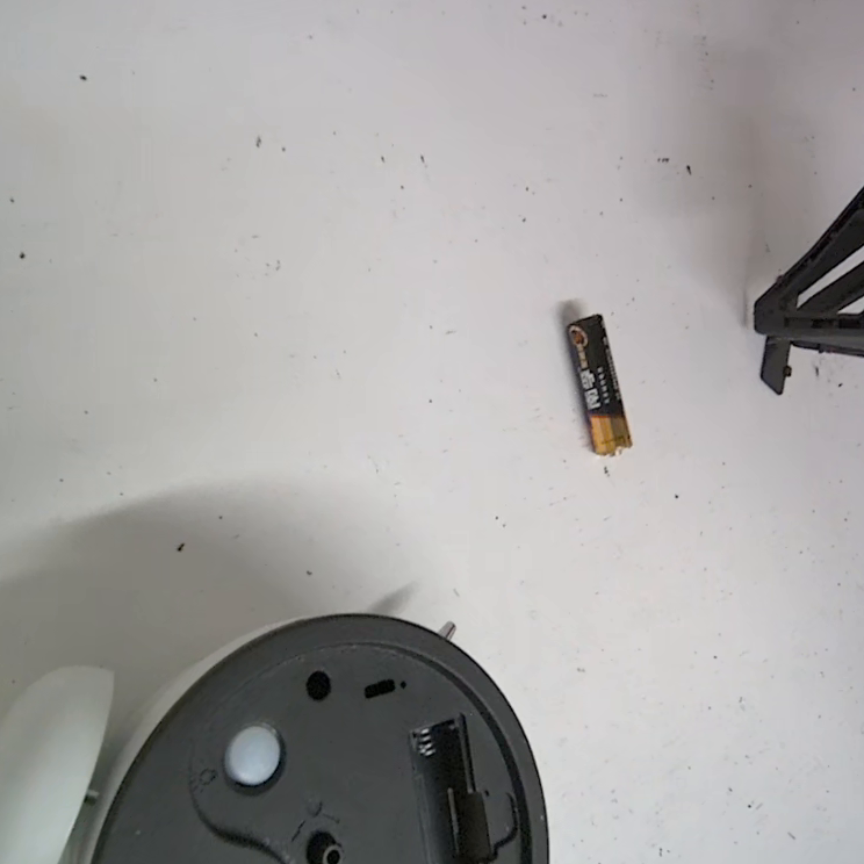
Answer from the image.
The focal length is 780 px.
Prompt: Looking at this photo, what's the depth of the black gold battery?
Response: About 299 millimeters

